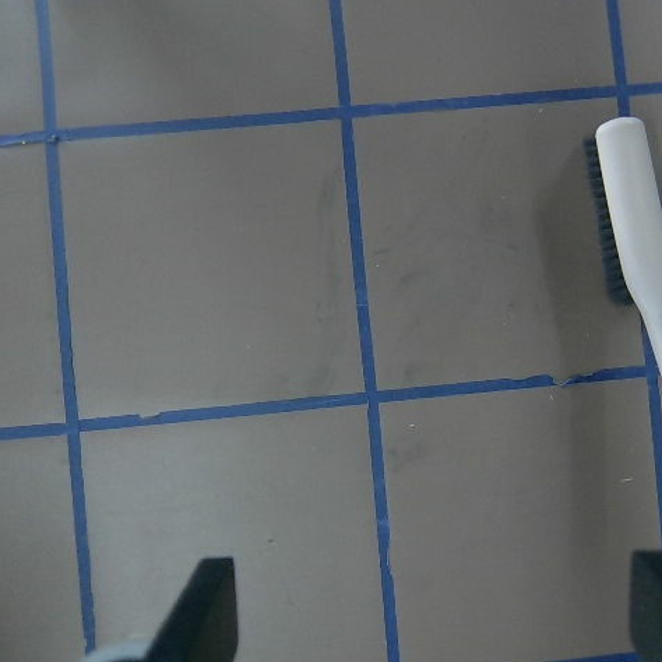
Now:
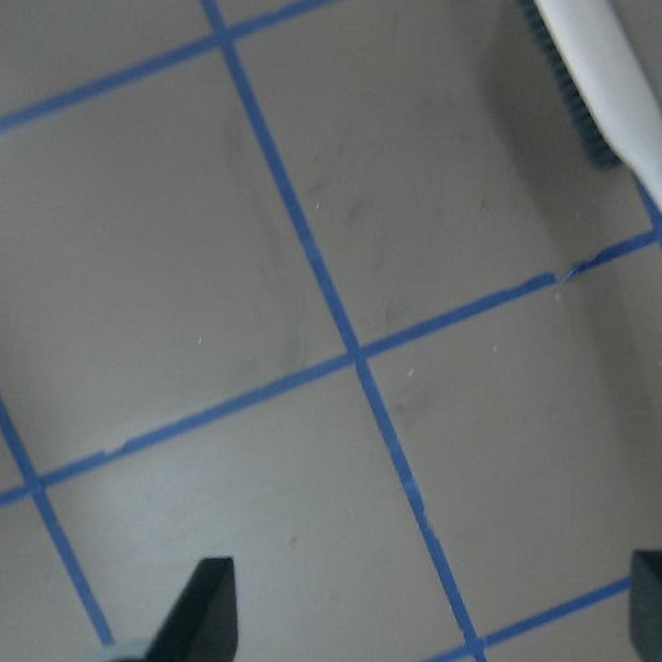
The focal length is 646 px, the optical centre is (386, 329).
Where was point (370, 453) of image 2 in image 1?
[359, 483]
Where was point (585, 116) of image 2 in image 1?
[614, 257]
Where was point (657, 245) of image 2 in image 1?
[644, 379]
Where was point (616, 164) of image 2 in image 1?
[628, 302]
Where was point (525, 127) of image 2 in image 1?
[562, 253]
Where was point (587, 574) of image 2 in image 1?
[513, 647]
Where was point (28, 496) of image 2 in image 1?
[64, 434]
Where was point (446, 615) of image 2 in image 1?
[381, 646]
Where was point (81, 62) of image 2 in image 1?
[226, 101]
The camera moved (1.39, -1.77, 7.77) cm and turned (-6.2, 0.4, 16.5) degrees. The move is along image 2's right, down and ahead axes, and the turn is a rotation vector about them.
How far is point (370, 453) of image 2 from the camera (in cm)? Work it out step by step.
In image 1: (359, 483)
Lens distortion: small
Without the rotation = (359, 483) rotated by (6.2, -0.4, -16.5) degrees = (389, 414)
Parallax in y = 414 - 453 = -39 px
Pixels from centre = 414 - 329 = 85 px
Depth = (focal length * move down - pixels from centre * move ahead) / parallax = (646 * (-1.77) - 85 * 7.77) / (-39) = (-1143.42 - 660.45) / (-39) = -1803.87 / (-39) = 46.3 cm
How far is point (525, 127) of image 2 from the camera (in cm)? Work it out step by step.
In image 1: (562, 253)
Lens distortion: small
Without the rotation = (562, 253) rotated by (6.2, -0.4, -16.5) degrees = (522, 134)
Parallax in y = 134 - 127 = 7 px, too small to triangulate
Depth by eye: about 45.6 cm
